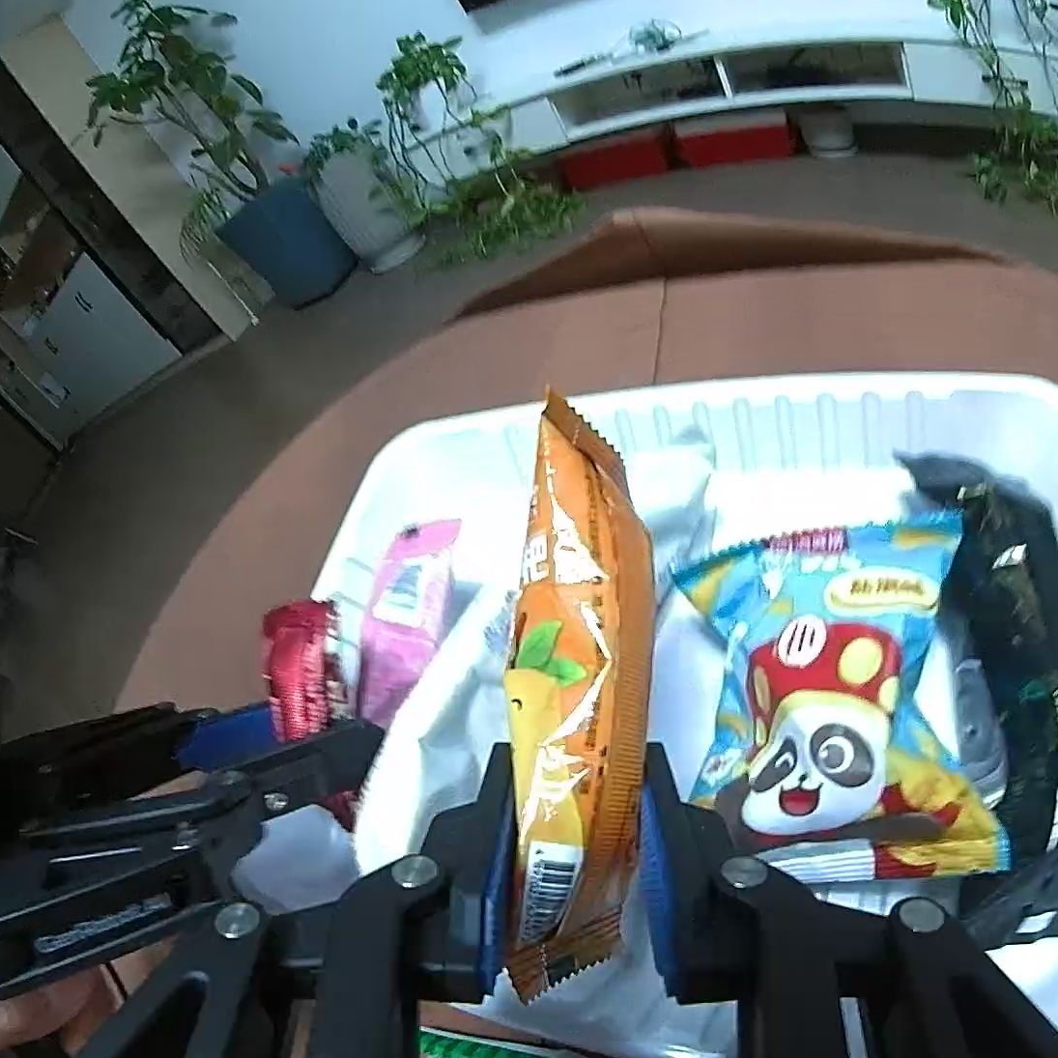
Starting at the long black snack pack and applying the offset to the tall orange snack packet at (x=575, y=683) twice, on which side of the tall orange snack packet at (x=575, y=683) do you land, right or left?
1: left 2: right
1
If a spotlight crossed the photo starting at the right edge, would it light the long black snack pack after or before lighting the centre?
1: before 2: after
1
